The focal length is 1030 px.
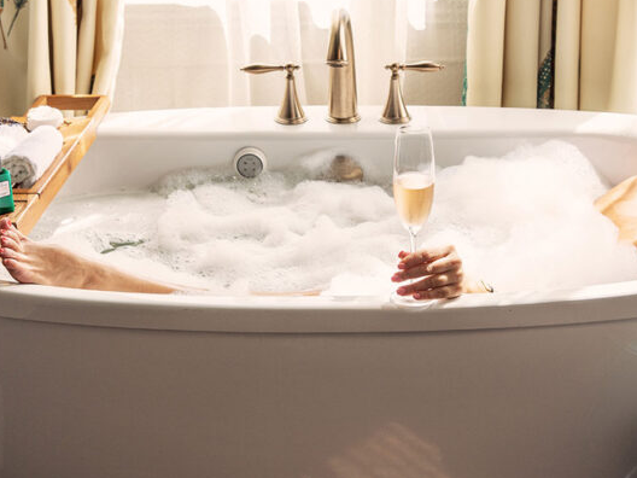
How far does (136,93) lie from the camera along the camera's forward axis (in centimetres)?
255

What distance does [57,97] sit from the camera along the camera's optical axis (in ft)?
7.37

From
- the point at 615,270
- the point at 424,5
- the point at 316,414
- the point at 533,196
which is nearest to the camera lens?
the point at 316,414

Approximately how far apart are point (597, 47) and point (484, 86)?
295 mm

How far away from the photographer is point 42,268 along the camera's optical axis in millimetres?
1633

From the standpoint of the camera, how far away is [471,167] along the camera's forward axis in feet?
7.10

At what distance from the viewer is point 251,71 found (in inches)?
83.5

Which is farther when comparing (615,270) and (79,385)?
(615,270)

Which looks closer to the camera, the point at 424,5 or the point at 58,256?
the point at 58,256

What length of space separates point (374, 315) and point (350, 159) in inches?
34.2

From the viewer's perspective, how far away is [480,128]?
7.27 feet

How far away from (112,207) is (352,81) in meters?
0.58

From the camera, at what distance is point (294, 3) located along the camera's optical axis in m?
2.49

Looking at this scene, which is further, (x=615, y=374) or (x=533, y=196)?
(x=533, y=196)

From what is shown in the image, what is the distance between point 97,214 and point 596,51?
1258 millimetres

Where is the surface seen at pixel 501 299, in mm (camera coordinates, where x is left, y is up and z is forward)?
(-247, -82, 1398)

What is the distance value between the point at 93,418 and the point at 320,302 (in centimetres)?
37

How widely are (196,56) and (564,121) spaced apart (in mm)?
911

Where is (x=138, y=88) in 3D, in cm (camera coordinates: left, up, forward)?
(45, 37, 255)

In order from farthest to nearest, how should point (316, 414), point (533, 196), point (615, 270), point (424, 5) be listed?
point (424, 5)
point (533, 196)
point (615, 270)
point (316, 414)

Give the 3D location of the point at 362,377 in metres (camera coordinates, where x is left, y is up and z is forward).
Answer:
(-0.06, -0.19, 1.43)

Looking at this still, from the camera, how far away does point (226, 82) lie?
255 centimetres

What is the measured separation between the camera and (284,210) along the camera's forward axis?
212cm
